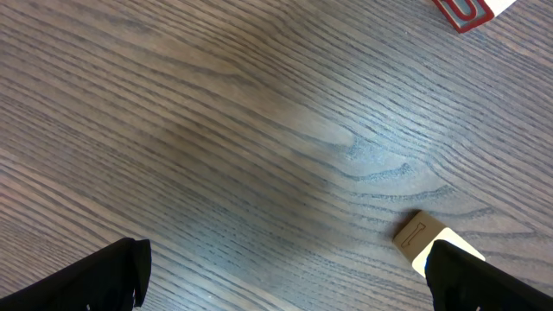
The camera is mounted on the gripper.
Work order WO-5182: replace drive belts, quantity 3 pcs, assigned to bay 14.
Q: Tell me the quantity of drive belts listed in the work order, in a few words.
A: 3 pcs
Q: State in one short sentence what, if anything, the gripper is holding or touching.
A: The gripper does not appear to be holding anything, though its right finger overlaps a block in the view.
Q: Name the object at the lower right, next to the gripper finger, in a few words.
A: A tan and white block
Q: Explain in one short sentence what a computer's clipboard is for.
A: A clipboard temporarily stores copied or cut data so that it can be pasted elsewhere.
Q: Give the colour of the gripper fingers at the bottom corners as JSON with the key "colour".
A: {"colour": "black"}
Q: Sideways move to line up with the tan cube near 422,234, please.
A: 8.5 centimeters right
